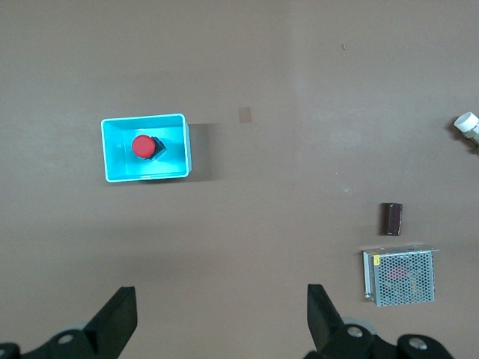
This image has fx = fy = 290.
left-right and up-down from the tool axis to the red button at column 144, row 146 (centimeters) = 15.2 to the left, 9.5 up
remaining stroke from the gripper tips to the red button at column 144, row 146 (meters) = 0.324
